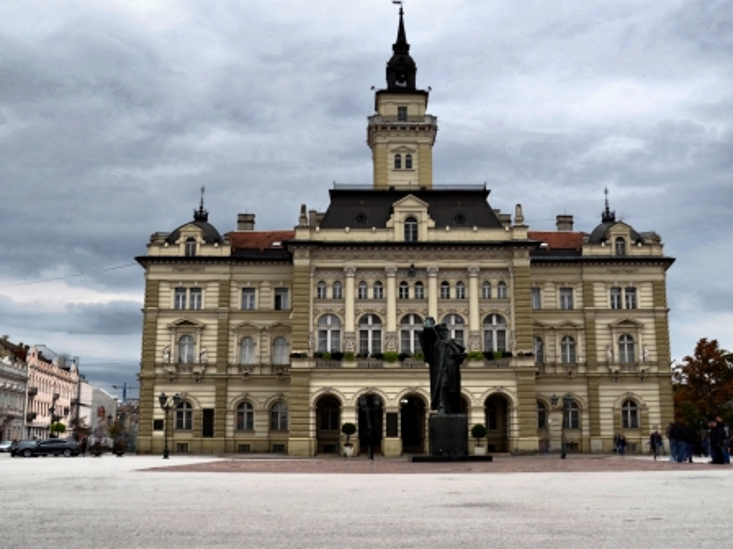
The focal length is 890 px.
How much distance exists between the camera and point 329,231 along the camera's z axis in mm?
57372

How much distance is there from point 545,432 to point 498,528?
4915 cm

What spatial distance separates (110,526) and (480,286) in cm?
4669

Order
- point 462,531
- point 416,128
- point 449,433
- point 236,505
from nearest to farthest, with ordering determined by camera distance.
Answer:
point 462,531, point 236,505, point 449,433, point 416,128

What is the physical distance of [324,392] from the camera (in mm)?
54143

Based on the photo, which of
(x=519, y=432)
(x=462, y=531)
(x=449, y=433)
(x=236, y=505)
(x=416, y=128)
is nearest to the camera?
(x=462, y=531)

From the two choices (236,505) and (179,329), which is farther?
(179,329)

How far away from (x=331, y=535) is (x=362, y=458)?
38742mm

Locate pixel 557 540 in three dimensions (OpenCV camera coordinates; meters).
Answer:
(2.05, 2.85, 9.58)

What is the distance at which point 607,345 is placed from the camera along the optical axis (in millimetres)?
59596

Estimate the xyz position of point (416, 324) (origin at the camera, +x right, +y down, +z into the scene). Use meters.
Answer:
(3.17, 3.16, 56.58)

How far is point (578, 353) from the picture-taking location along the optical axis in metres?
59.9

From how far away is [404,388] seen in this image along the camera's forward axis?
53.8 m

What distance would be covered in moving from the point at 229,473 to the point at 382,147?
139 feet

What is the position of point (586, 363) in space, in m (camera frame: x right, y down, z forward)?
(14.72, 5.96, 59.39)

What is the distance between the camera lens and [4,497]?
52.1 ft

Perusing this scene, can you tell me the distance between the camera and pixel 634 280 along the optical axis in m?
60.2

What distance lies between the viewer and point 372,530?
1060cm

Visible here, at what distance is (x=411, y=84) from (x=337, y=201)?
1471 cm

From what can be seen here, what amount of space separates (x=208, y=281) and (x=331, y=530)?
168ft

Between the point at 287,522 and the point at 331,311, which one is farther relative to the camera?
the point at 331,311

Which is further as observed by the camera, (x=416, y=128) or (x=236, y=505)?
(x=416, y=128)

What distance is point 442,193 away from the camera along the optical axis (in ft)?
192
